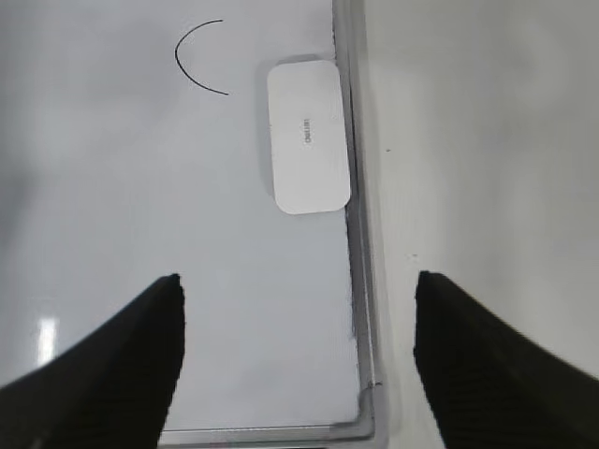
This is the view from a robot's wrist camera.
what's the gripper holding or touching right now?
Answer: nothing
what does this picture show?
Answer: a white rounded rectangular object with small dark lettering and a thin curved black strand lie on a pale, shiny surface with a grey edge, with two dark blurry gripper fingers at the bottom.
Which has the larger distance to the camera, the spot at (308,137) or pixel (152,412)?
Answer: spot at (308,137)
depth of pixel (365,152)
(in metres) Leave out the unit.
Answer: 0.401
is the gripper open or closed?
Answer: it's open
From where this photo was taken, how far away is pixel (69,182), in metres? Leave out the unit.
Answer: 0.407
